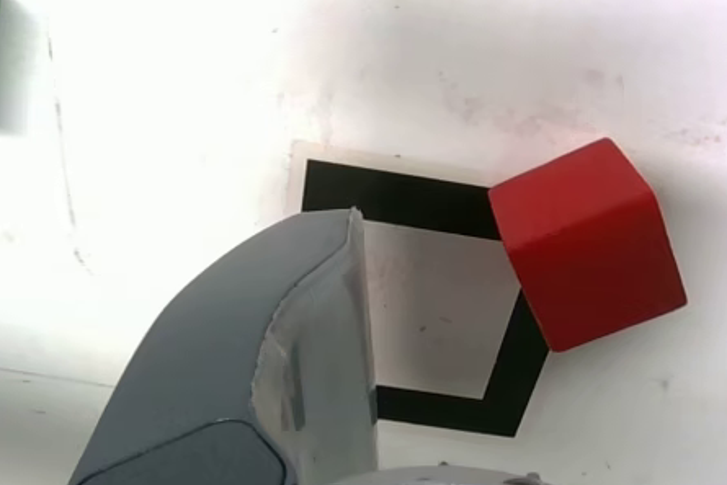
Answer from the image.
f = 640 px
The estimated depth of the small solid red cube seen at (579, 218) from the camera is 17 cm.
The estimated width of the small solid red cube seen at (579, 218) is 4 cm.
